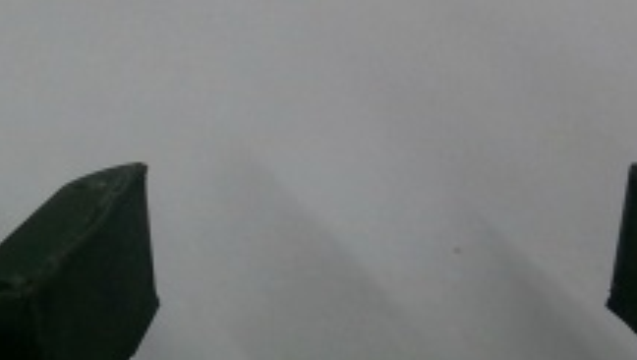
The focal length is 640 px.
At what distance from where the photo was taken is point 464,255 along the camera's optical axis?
0.127 meters

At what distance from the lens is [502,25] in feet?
0.498

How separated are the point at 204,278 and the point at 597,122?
9.0 cm

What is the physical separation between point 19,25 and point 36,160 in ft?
0.138

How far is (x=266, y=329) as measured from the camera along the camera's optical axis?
0.123 m

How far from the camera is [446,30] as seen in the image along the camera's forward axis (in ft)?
0.500

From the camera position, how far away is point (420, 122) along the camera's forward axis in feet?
0.463

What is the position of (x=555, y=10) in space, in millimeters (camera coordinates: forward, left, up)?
(153, -58, 41)

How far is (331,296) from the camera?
0.124 meters

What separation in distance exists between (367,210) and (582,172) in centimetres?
4.6

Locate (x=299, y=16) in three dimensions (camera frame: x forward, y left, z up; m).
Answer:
(0.157, 0.005, 0.040)

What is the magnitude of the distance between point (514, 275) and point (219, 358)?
0.191 ft

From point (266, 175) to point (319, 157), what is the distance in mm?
12

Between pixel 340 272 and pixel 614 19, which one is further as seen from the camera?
pixel 614 19

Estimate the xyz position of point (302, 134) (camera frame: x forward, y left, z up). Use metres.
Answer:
(0.142, 0.003, 0.010)

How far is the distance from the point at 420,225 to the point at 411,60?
42mm

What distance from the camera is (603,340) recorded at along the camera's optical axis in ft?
0.384

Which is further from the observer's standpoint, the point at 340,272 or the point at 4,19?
the point at 4,19

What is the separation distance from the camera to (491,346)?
0.118 metres

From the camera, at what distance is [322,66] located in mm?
150

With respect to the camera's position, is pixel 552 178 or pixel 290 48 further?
pixel 290 48
